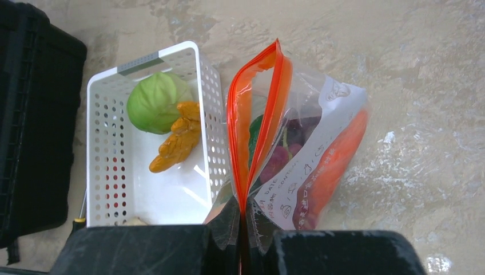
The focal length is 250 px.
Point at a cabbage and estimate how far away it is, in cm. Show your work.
Pixel: (162, 90)
Endpoints: (138, 128), (177, 75)
Apparent span = √((177 − 138)² + (128 − 75)²) = 66 px
Physical span ≈ 9.5 cm
Distance = focal length × physical span ÷ apparent span = 250 × 9.5 ÷ 66 = 36.0 cm
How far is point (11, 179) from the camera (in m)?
0.397
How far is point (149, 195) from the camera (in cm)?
43.0
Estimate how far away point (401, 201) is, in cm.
29.6
